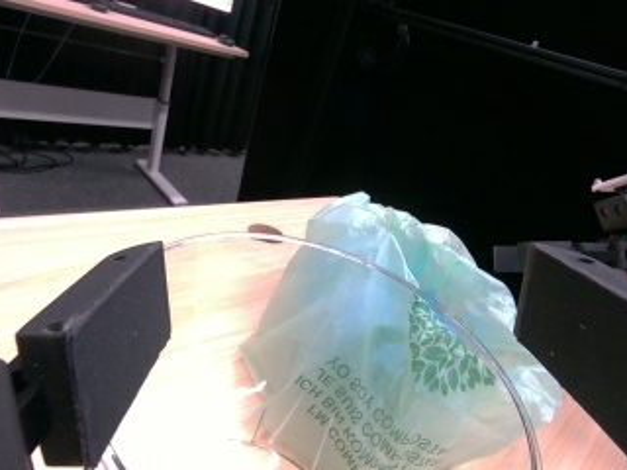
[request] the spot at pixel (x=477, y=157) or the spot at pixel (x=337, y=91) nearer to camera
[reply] Pretty sure it's the spot at pixel (x=477, y=157).
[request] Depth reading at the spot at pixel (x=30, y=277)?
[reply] The spot at pixel (x=30, y=277) sits about 0.36 meters away.
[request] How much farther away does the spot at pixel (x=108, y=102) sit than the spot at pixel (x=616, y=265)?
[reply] 1.51 meters farther.
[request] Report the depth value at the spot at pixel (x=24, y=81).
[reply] I'd say 1.78 meters.
